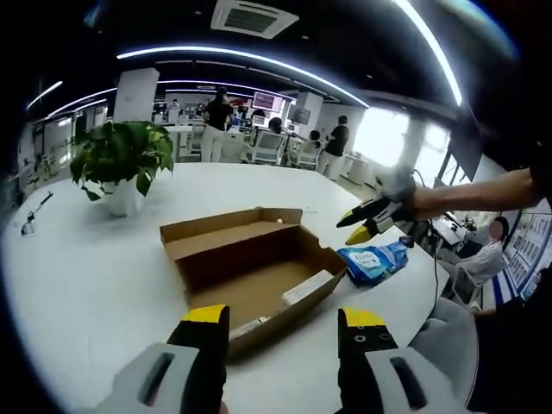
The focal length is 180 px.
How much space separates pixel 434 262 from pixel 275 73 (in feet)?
17.859

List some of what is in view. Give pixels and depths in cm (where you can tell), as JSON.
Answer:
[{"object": "potted green plant", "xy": [120, 165]}, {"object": "open brown cardboard shoe box", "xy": [250, 267], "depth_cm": 38.3}, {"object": "white round table", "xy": [86, 276]}, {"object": "blue soft wipes pack", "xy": [373, 259], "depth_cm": 46.8}]

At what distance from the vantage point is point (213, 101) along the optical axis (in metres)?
2.024

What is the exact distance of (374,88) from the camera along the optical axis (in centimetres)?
326.3

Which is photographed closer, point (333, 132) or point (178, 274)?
point (178, 274)

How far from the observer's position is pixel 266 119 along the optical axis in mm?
3031

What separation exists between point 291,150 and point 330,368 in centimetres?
351.2

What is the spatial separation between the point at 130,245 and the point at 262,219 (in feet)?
1.263

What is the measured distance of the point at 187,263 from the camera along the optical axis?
265mm

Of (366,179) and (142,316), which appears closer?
(142,316)

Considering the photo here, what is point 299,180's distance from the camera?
1.038 meters

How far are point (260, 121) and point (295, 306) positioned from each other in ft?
11.403

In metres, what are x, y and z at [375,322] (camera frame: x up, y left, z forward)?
(-0.055, -0.051, 0.082)

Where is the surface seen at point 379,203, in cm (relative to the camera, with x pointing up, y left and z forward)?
(4.4, -19.9, 34.1)

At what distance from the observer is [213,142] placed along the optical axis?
7.982 feet

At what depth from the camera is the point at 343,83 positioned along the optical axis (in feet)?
11.669

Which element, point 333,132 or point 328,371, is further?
point 333,132

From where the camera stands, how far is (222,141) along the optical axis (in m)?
2.527
